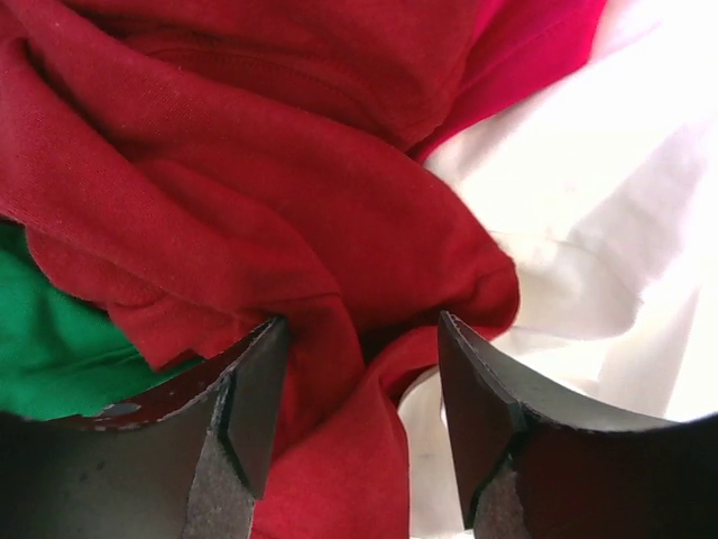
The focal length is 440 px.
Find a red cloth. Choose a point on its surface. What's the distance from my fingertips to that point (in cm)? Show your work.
Where the fingertips would meet: at (360, 326), depth ≈ 14.9 cm
Red cloth: at (208, 179), depth ≈ 13.0 cm
Ahead = object depth - fingertip depth = 13.0 - 14.9 = -1.9 cm
Right of the fingertips ≈ -4.5 cm
Down from the fingertips ≈ -4.6 cm
Distance = sqrt(ahead^2 + right^2 + down^2) = sqrt((-1.9)^2 + (-4.5)^2 + (-4.6)^2) = 6.7 cm
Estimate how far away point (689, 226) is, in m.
0.13
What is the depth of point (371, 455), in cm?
14.4
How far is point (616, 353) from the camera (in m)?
0.15
